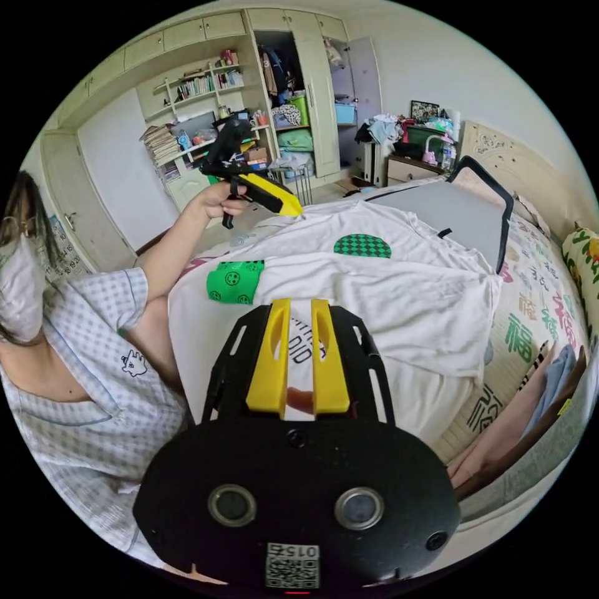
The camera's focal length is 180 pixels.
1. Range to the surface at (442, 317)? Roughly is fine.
Somewhere near 24 cm.
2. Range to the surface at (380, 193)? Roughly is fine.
Somewhere near 65 cm.
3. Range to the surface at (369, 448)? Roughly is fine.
Somewhere near 4 cm.
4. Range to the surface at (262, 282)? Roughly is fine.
Somewhere near 32 cm.
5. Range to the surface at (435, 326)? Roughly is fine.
Somewhere near 23 cm.
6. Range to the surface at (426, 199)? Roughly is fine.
Somewhere near 57 cm.
